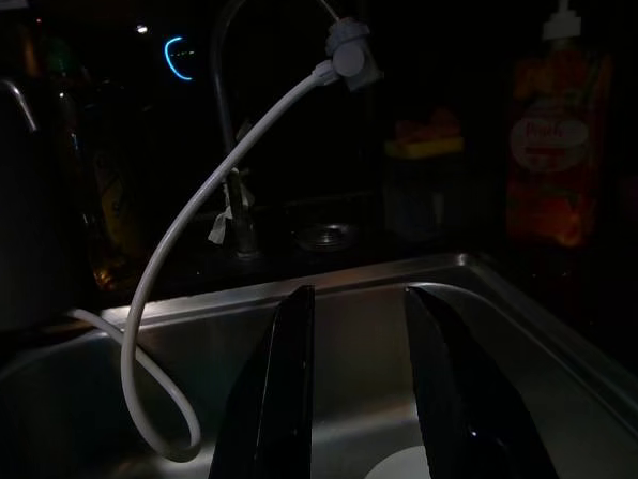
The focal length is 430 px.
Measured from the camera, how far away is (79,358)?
465 mm

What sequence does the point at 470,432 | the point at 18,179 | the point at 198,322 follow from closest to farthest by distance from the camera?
the point at 470,432 → the point at 18,179 → the point at 198,322

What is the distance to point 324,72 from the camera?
37.4 cm

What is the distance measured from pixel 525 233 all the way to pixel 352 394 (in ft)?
0.90

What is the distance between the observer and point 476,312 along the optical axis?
0.46 meters

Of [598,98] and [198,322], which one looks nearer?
[598,98]

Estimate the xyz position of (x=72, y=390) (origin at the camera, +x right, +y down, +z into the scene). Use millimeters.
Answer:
(-264, 161, 462)

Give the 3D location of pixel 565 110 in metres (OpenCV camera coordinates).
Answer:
(0.242, -0.126, 0.417)

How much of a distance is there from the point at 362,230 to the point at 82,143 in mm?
337

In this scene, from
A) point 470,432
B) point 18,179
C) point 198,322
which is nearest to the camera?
point 470,432

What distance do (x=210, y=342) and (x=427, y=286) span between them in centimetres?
25.6

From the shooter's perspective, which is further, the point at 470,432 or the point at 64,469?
the point at 64,469

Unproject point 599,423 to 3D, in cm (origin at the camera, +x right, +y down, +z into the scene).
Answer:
(19.8, 13.0, 30.2)

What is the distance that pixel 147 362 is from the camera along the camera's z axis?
1.545 ft

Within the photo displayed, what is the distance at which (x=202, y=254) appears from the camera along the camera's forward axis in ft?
1.85

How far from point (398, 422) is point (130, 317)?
33.5 cm

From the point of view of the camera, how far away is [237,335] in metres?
0.49

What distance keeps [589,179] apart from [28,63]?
596 millimetres

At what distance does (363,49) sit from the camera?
1.217 feet

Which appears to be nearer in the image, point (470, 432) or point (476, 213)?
point (470, 432)

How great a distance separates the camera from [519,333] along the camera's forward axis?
39.5cm

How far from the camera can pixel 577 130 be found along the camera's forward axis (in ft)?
1.36

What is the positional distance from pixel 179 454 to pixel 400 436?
25.6 centimetres
